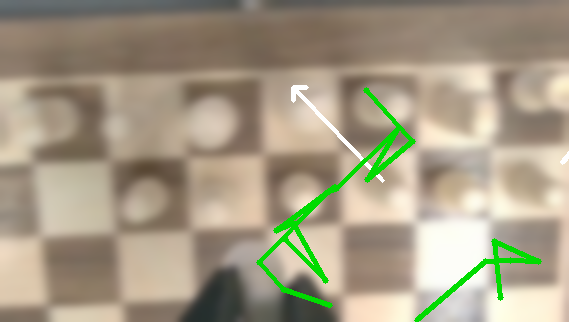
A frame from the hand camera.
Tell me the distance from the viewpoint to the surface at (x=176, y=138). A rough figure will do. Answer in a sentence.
The range from the camera to the surface at (x=176, y=138) is 24cm.

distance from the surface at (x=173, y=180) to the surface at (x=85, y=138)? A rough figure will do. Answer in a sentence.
The real-world distance between the surface at (x=173, y=180) and the surface at (x=85, y=138) is approximately 4cm.

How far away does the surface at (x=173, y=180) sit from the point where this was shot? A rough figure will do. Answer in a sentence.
The estimated depth of the surface at (x=173, y=180) from the camera is 25cm.

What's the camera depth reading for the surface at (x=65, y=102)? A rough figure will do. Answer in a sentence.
From where the picture was taken, the surface at (x=65, y=102) is about 24cm away.

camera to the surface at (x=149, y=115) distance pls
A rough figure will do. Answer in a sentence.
In camera coordinates, the surface at (x=149, y=115) has a depth of 24cm.

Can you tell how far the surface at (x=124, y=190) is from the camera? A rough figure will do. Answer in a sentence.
The distance between the lens and the surface at (x=124, y=190) is 25cm.

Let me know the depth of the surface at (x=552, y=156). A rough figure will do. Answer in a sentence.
Looking through the camera, the surface at (x=552, y=156) is about 25cm away.

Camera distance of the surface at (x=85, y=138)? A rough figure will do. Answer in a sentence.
The surface at (x=85, y=138) has a depth from the camera of 24cm.

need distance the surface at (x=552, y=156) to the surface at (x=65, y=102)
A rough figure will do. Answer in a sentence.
The distance from the surface at (x=552, y=156) to the surface at (x=65, y=102) is 19cm.

